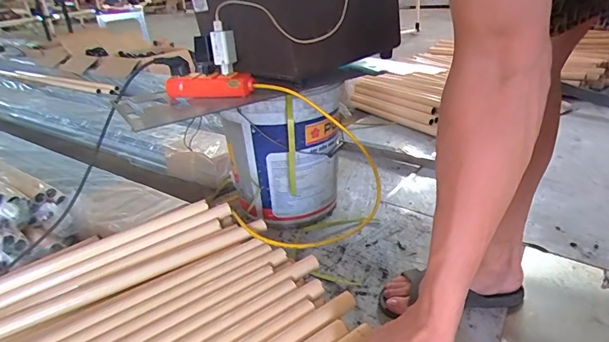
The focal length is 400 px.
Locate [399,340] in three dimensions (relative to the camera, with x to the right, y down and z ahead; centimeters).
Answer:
(9.1, 16.3, 38.6)

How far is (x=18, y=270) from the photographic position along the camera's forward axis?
724 mm

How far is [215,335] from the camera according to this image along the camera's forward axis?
1.843 ft

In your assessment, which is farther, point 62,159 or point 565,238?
point 62,159

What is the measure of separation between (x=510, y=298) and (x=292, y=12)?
62.2 cm

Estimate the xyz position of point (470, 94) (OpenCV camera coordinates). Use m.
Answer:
(0.146, -0.067, 0.352)

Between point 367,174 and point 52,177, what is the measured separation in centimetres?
86.3

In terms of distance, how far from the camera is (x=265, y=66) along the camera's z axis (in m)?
0.730

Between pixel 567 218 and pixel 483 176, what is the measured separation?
67.4 centimetres

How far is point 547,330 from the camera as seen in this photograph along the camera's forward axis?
65.1 cm

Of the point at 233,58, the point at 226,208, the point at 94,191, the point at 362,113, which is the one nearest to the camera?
the point at 233,58

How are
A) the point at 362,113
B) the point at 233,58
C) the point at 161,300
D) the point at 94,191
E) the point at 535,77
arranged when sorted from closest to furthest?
the point at 535,77 < the point at 161,300 < the point at 233,58 < the point at 94,191 < the point at 362,113

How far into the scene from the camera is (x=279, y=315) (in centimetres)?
58.5

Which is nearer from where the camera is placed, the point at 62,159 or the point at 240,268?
the point at 240,268

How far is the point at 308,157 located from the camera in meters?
0.882

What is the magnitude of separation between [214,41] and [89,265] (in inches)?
18.11

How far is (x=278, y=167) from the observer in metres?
0.869

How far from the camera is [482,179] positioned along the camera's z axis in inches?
14.20

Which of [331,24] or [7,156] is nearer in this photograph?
[331,24]

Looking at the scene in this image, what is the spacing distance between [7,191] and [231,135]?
473 mm

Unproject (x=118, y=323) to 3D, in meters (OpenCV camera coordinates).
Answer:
(-0.280, 0.230, 0.602)

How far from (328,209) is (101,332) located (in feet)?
1.859

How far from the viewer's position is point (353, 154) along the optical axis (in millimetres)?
1273
